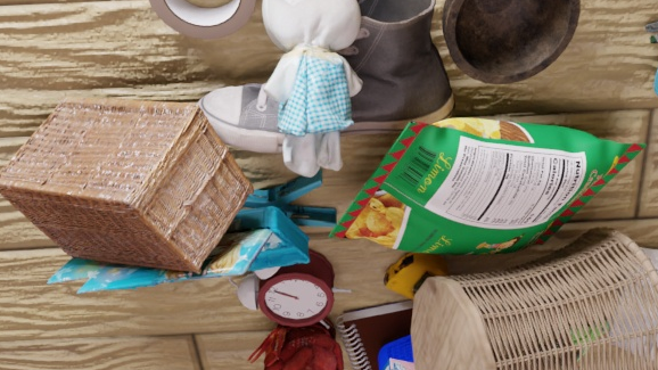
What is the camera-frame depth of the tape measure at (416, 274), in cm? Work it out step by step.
Edge pixels: (389, 290), (438, 255)
Actual size across the line of sight ≈ 6.7 cm
Size in the image = √((438 - 389)² + (290 - 255)²) = 60 px
Focal length ≈ 1040 px
Distance from the camera = focal length × actual size / size in the image = 1040 × 6.7 / 60 = 116.1 cm
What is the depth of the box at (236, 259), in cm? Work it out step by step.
Edge pixels: (48, 280), (307, 237)
Actual size across the line of sight ≈ 25.9 cm
Size in the image = √((307 - 48)² + (280 - 237)²) = 263 px
Distance from the camera = focal length × actual size / size in the image = 1040 × 25.9 / 263 = 102.4 cm
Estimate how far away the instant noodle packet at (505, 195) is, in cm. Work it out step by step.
Edge pixels: (332, 233), (641, 145)
Actual size across the line of sight ≈ 31.0 cm
Size in the image = √((641 - 332)² + (233 - 145)²) = 321 px
Distance from the camera = focal length × actual size / size in the image = 1040 × 31.0 / 321 = 100.4 cm
